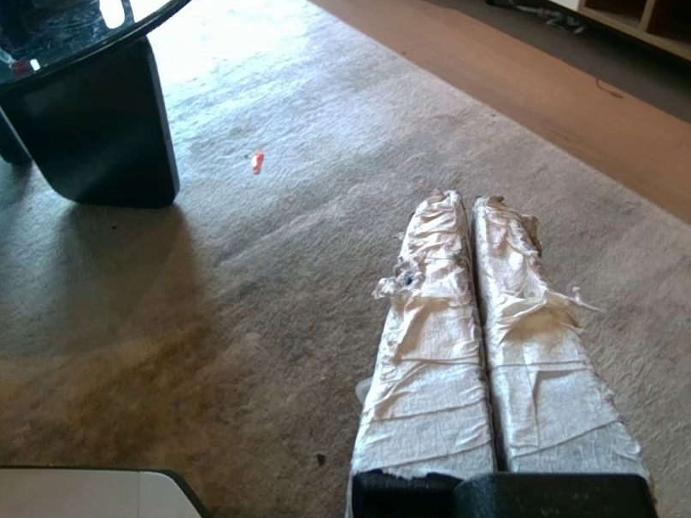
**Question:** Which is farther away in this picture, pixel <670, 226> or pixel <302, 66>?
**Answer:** Pixel <302, 66>, I'd say.

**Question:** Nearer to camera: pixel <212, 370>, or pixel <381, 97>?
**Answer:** Closer: pixel <212, 370>

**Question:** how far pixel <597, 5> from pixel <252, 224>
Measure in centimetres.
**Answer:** approx 100.5 cm

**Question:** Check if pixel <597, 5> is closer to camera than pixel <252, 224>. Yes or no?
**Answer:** no

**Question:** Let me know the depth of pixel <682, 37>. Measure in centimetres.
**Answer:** The camera is 116.2 cm from pixel <682, 37>.

